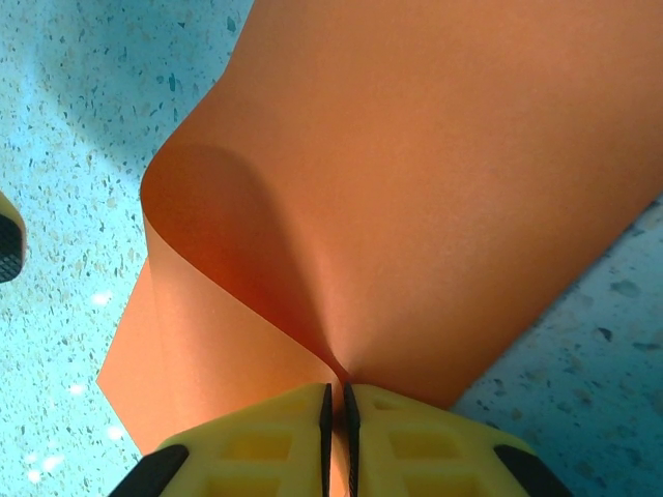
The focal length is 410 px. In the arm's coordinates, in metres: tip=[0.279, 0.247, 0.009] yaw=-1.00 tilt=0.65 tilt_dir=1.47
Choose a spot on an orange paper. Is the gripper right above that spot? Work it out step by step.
Orange paper: pixel (397, 175)
Going straight down, the gripper lands at: (340, 402)
Gap right in the picture: about 0.014 m
Gap up in the picture: about 0.051 m
Picture right, in the arm's axes = (cos(yaw), sin(yaw)) = (cos(-1.00), sin(-1.00)) = (0.540, -0.841)
Picture up, in the arm's axes = (-sin(yaw), cos(yaw)) = (0.841, 0.540)
Move = gap right * picture right + gap up * picture up = 0.014 * (0.540, -0.841) + 0.051 * (0.841, 0.540) = (0.050, 0.016) m
Target = tip + move = (0.279, 0.247) + (0.050, 0.016) = (0.329, 0.263) m
Distance to move = sqrt(0.050^2 + 0.016^2) = 0.052 m
Lined up (within 0.02 m)? 0.052 >= 0.02, so no
